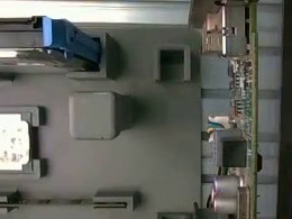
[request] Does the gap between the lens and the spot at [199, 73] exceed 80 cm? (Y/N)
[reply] N
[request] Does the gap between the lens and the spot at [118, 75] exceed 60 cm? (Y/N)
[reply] N
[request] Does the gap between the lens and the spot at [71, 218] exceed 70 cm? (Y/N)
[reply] N
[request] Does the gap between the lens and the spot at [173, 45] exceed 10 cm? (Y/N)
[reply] Y
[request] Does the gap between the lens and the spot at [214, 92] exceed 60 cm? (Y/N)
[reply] N
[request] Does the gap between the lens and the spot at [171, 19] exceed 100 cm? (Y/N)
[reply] N
